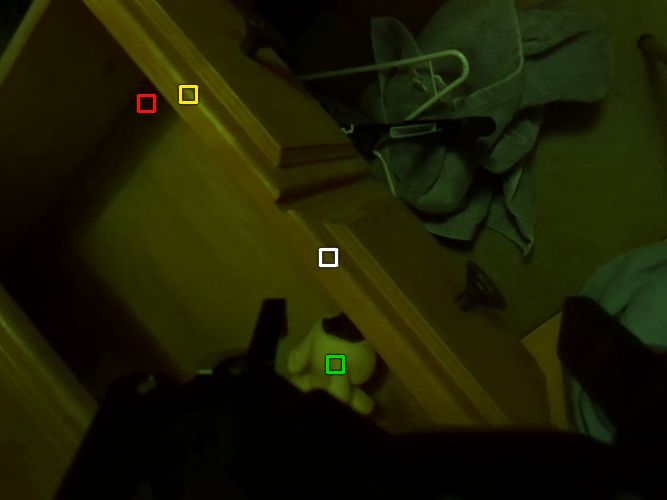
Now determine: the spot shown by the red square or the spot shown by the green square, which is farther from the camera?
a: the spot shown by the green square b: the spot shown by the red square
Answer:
b
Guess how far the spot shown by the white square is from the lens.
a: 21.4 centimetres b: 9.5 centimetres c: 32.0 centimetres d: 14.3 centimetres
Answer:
a
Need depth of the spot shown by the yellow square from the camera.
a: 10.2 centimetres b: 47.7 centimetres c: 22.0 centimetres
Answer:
c
